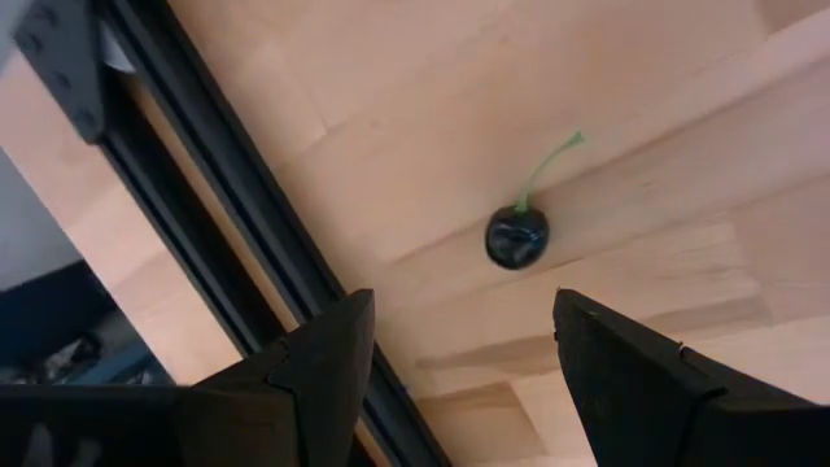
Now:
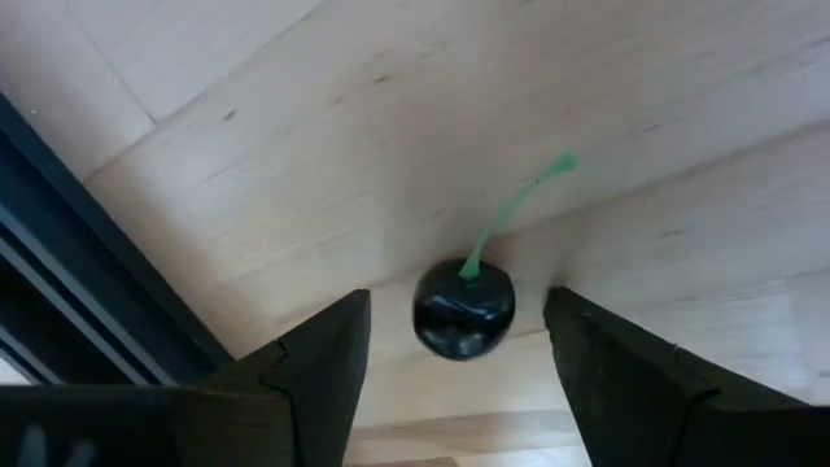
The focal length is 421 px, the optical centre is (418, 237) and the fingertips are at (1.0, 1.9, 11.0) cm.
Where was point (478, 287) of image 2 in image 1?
[526, 218]
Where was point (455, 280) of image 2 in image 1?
[512, 212]
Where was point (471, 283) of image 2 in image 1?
[521, 215]
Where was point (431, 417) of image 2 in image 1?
[491, 342]
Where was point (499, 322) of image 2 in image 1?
[539, 244]
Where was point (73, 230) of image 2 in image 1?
[264, 200]
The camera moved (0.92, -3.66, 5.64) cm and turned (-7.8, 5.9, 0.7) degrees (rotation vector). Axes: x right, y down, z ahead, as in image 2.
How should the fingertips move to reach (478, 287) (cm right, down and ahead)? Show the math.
Match in image 1: (526, 218)
Lens distortion: small
With the camera's turn undone = (526, 218) rotated by (7.8, -5.9, -0.7) degrees = (481, 160)
Shift in y = 160 - 287 = -127 px
Pixels from centre = 160 - 237 = -77 px
Depth = (focal length * move down - pixels from centre * move ahead) / shift = (421 * (-3.66) - (-77) * 5.64) / (-127) = (-1540.86 - (-434.28)) / (-127) = -1106.58 / (-127) = 8.7 cm
Right of the camera = (x - centre x) * depth / focal length = (478 - 418) * 8.7 / 421 = 1.2 cm
Down from the camera = (y - centre y) * depth / focal length = (287 - 237) * 8.7 / 421 = 1.0 cm
From the fingertips = (right, down, depth) - fingertips = (1.2, 1.0, 8.7) - (1.0, 1.9, 11.0) = (0.2, -0.9, -2.3) cm
Between the fingers? maybe
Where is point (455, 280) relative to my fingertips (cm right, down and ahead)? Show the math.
Match in image 1: (512, 212)
Lens distortion: small
With the camera's turn undone = (512, 212) rotated by (7.8, -5.9, -0.7) degrees = (468, 154)
Shift in y = 154 - 280 = -126 px
Pixels from centre = 154 - 237 = -83 px
Depth = (focal length * move down - pixels from centre * move ahead) / shift = (421 * (-3.66) - (-83) * 5.64) / (-126) = (-1540.86 - (-468.12)) / (-126) = -1072.74 / (-126) = 8.5 cm
Right of the camera = (x - centre x) * depth / focal length = (455 - 418) * 8.5 / 421 = 0.7 cm
Down from the camera = (y - centre y) * depth / focal length = (280 - 237) * 8.5 / 421 = 0.9 cm
From the fingertips = (right, down, depth) - fingertips = (0.7, 0.9, 8.5) - (1.0, 1.9, 11.0) = (-0.3, -1.0, -2.5) cm
Between the fingers? no
